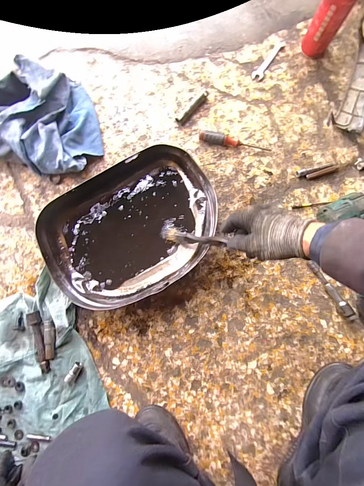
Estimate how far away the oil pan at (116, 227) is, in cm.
52.8
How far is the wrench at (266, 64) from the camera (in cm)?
58.9
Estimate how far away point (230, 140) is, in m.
0.548
